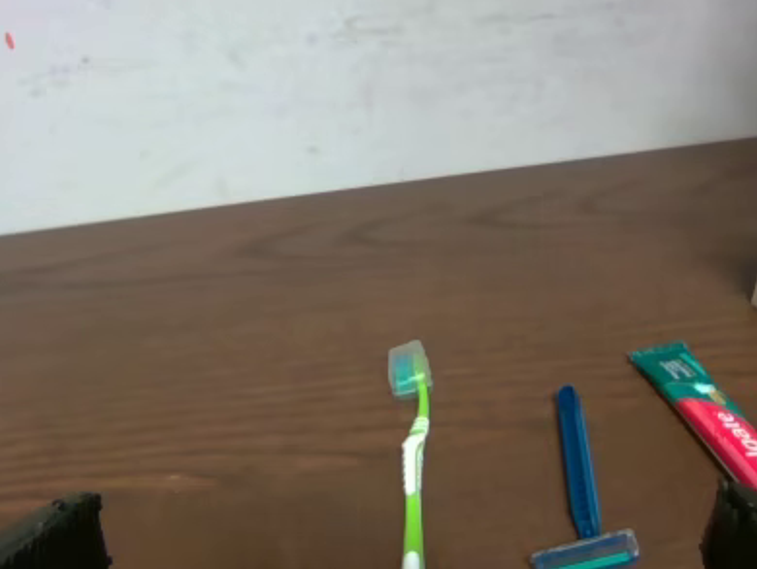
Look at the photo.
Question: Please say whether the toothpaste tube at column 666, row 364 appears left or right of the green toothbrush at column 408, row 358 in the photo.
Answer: Right.

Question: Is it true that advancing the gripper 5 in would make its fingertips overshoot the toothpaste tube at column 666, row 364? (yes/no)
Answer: No.

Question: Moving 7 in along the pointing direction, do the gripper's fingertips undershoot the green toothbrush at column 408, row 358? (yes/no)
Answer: Yes.

